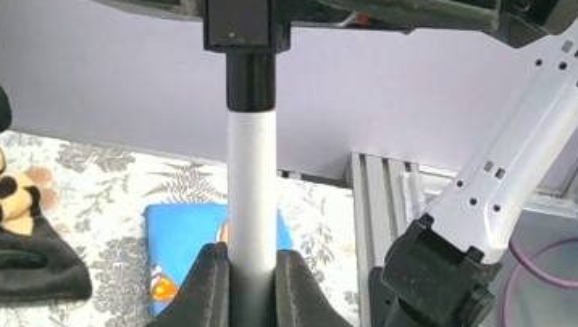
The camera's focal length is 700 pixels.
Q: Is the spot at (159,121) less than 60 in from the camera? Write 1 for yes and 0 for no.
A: 1
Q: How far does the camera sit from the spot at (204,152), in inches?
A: 35.1 in
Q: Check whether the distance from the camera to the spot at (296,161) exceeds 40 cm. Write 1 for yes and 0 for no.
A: 1
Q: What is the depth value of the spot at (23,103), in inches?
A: 33.0 in
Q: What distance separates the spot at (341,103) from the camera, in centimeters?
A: 86.7 cm
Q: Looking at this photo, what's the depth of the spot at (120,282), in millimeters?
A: 656 mm
